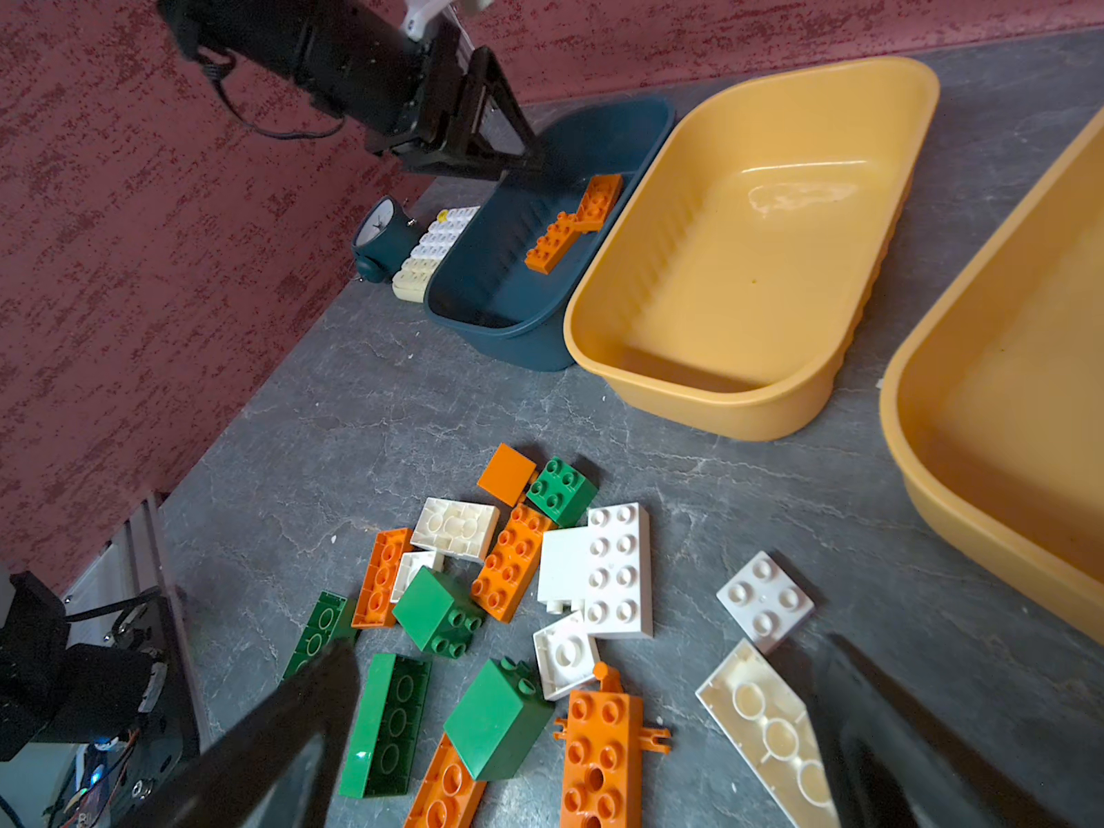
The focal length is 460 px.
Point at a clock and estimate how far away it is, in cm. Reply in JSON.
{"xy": [389, 234], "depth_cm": 55.0}
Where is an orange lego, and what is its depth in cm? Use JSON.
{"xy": [499, 588], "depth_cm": 29.1}
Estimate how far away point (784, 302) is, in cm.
30.4
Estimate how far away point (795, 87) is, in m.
0.319
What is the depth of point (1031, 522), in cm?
19.4
